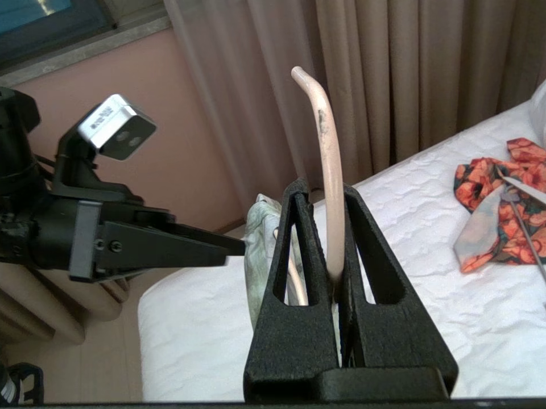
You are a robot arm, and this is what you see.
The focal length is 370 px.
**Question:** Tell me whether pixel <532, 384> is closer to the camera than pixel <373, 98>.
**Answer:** Yes

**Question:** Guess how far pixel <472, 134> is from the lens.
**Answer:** 1.2 metres

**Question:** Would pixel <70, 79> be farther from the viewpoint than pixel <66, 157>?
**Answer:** Yes

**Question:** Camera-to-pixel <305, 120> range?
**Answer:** 1.9 metres

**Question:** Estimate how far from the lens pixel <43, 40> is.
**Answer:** 1.4 metres

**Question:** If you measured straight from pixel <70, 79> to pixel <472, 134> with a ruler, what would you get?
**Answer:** 1.5 metres

